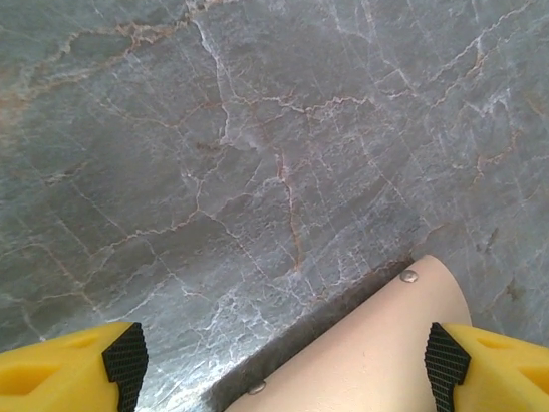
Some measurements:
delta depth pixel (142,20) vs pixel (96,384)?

4.1 cm.

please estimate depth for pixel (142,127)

11.7 cm.

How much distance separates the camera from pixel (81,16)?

10.7 cm.

